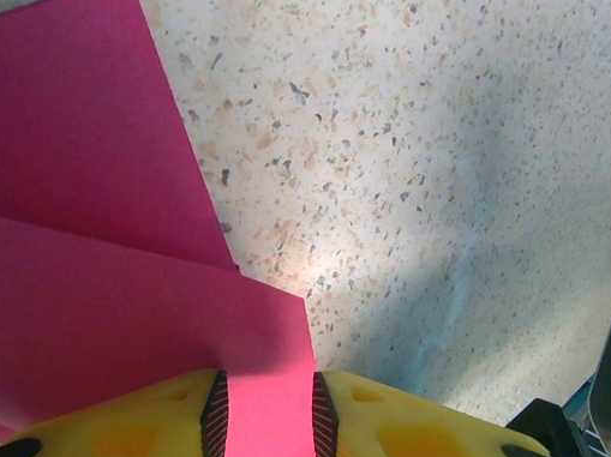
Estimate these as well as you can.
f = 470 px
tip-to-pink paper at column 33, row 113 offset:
left by 0.04 m, then up by 0.05 m, then forward by 0.00 m
